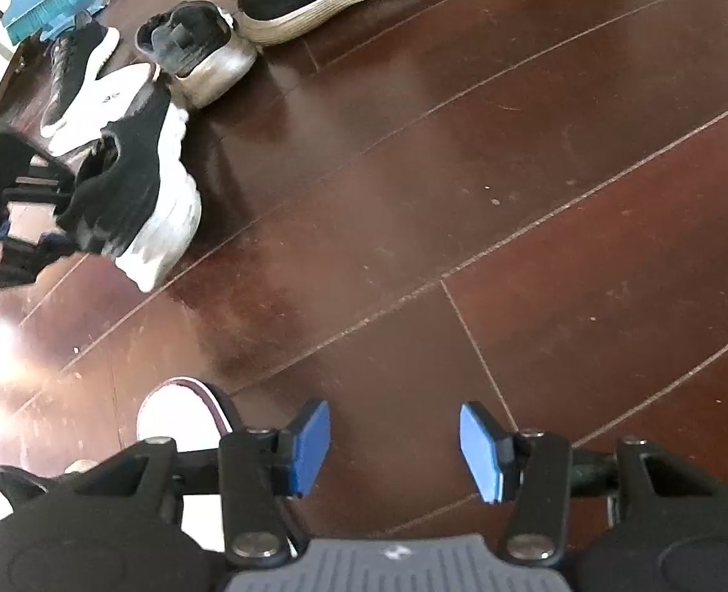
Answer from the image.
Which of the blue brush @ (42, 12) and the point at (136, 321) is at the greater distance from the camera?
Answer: The blue brush @ (42, 12)
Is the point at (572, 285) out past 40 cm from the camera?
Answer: No
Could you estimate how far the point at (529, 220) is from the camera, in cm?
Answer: About 26.8 cm
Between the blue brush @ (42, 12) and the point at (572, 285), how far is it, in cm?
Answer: About 140.8 cm
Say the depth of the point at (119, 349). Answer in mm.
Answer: About 394 mm
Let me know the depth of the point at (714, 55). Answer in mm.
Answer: About 240 mm
